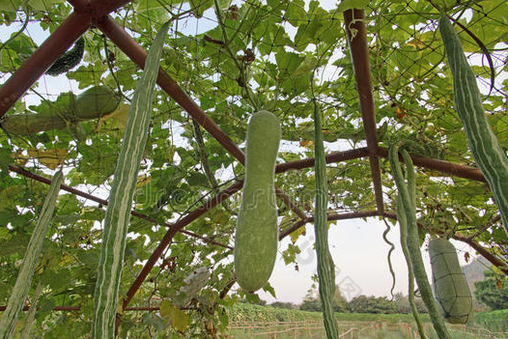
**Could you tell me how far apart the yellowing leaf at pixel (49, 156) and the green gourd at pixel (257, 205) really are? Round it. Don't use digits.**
one hundred nine centimetres

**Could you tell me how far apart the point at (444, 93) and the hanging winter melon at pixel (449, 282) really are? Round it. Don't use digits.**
eighty-six centimetres

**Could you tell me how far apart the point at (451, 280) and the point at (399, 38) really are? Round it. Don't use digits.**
one hundred nine centimetres

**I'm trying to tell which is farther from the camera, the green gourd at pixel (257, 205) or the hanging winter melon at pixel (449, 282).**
the hanging winter melon

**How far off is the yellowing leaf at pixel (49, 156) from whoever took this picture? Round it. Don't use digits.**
one hundred fifty-seven centimetres

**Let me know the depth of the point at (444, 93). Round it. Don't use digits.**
one hundred sixty-six centimetres

